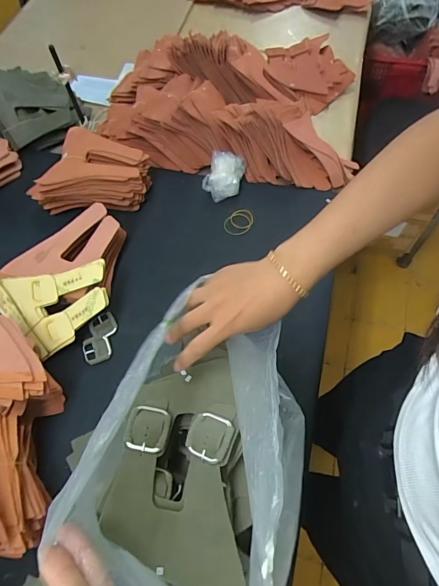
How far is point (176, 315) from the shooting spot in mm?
399

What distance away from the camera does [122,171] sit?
0.714m

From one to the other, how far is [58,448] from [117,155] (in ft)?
1.715

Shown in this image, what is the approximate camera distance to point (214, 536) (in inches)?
14.65

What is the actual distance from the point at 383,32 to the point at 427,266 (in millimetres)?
871

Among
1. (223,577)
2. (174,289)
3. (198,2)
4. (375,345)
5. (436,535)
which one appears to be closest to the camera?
(436,535)

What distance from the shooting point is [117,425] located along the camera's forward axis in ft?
0.925

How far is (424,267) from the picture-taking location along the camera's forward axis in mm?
1577

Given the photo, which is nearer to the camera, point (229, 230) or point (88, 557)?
point (88, 557)

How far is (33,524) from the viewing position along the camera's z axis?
18.91 inches

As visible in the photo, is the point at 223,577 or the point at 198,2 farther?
the point at 198,2

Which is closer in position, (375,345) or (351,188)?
(351,188)

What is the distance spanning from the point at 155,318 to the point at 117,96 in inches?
22.22

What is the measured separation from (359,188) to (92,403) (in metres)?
0.493

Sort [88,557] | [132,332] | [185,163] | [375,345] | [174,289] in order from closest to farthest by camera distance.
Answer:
[88,557] < [132,332] < [174,289] < [185,163] < [375,345]

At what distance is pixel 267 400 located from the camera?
0.328 metres

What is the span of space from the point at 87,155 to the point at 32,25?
2.460 ft

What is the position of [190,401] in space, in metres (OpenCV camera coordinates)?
(-0.032, 0.121, 0.424)

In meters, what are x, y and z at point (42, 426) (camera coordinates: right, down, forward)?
(-0.270, 0.204, 0.582)

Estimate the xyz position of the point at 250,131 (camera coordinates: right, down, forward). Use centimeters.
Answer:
(6.1, -31.8, 74.8)

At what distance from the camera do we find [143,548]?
0.346 meters

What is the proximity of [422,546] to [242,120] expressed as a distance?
27.40 inches

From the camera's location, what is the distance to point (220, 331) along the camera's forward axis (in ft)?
1.263
